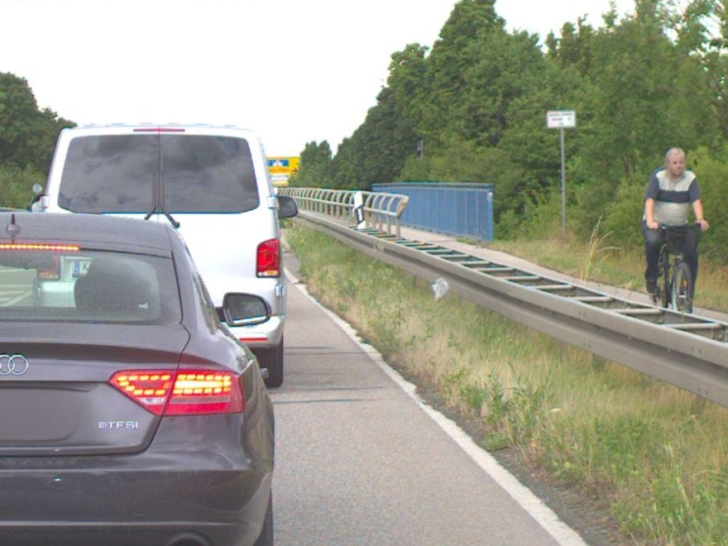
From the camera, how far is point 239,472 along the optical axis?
886 centimetres

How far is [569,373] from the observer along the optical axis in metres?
18.9

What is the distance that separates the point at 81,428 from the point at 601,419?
7.15 m

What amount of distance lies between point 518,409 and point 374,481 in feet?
8.17

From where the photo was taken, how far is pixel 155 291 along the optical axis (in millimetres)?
9408

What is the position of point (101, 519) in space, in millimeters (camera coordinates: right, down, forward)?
(-811, 758, 8739)

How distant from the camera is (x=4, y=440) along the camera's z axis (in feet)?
28.8

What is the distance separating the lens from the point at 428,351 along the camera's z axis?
2419 cm

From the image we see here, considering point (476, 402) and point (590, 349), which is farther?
point (590, 349)

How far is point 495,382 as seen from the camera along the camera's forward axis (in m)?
19.0

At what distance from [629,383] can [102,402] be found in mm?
9243

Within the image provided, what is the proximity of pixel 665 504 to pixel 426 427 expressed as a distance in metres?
5.78

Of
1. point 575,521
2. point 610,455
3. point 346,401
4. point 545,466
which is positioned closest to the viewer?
point 575,521

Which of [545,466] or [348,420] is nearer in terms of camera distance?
[545,466]

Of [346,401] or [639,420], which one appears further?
[346,401]

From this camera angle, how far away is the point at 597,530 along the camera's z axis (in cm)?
1258

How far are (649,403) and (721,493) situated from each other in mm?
4979

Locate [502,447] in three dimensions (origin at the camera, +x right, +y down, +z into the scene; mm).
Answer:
(801, 1003, 16497)

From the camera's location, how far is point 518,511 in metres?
13.3

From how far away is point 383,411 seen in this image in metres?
19.0

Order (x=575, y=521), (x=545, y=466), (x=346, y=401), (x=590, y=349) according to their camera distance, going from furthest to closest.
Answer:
(x=590, y=349)
(x=346, y=401)
(x=545, y=466)
(x=575, y=521)

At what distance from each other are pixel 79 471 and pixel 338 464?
22.1ft

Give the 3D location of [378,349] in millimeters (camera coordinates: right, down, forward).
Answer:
(129, 695, 26103)
